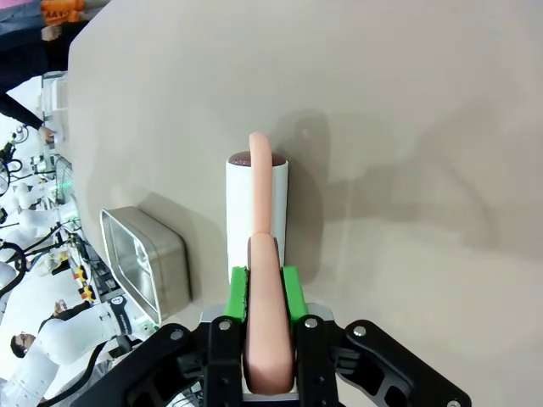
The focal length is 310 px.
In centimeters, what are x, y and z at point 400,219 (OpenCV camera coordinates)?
(7.9, 0.6, 18.0)

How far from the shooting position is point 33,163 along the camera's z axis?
3.051 meters

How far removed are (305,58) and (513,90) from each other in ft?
0.452

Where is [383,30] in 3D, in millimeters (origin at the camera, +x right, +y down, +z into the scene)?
(66, -106, 155)

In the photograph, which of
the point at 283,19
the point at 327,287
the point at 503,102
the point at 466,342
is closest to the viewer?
the point at 503,102

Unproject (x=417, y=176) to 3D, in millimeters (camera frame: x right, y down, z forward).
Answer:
(85, -19, 166)

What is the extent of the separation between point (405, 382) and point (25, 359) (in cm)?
96.1

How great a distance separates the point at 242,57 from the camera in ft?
0.774

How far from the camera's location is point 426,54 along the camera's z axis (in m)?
0.143

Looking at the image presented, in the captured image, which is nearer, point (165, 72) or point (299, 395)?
point (299, 395)

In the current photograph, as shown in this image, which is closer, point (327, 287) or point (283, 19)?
point (283, 19)

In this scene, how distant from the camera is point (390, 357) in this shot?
9.3 cm

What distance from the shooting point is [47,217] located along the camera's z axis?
1.521 metres

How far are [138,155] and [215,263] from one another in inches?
8.14

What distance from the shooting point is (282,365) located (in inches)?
3.88

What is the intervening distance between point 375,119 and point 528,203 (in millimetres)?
103

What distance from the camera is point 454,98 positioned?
140 millimetres

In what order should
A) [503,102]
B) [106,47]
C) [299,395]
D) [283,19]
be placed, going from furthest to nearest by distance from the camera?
[106,47] → [283,19] → [503,102] → [299,395]

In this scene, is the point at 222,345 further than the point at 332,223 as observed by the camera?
No

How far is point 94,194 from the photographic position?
642 mm

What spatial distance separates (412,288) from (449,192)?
6.8 cm

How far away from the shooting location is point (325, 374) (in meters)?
0.086

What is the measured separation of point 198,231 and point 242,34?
8.37 inches
